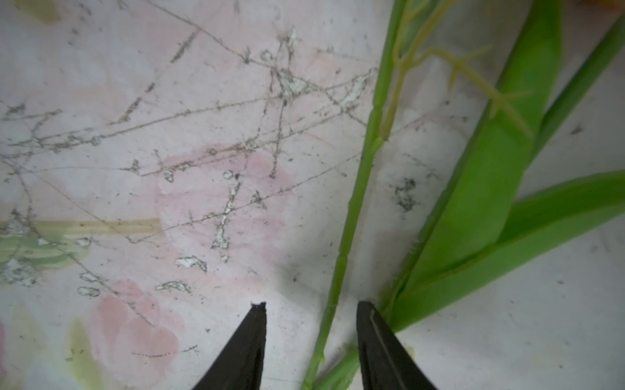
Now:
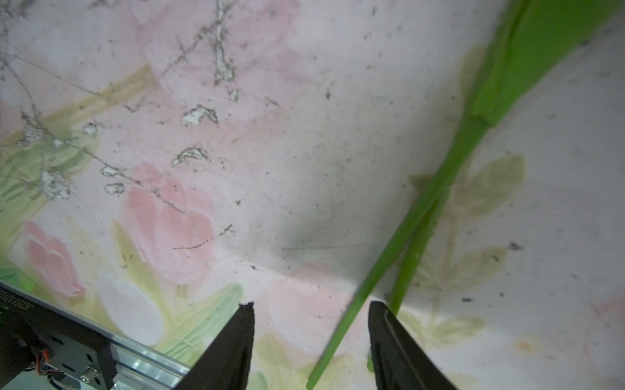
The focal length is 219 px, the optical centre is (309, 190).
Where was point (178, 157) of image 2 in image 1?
[163, 285]
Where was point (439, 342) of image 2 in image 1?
out of view
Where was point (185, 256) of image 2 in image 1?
[142, 362]
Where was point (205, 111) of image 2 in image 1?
[198, 261]
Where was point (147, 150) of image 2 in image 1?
[135, 272]
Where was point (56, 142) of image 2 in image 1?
[40, 241]
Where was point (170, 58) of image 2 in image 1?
[179, 220]
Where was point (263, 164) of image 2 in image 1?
[236, 309]
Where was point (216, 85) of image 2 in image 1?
[212, 248]
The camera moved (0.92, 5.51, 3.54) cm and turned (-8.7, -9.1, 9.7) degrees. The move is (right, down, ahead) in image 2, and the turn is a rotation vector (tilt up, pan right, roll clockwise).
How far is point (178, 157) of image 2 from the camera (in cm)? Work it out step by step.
In image 1: (163, 285)
Lens distortion: small, but non-square pixels can throw off triangulation
Estimated depth: about 10.3 cm
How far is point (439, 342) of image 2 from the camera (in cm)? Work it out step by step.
In image 1: out of view, so can't triangulate
Estimated depth: about 10.6 cm
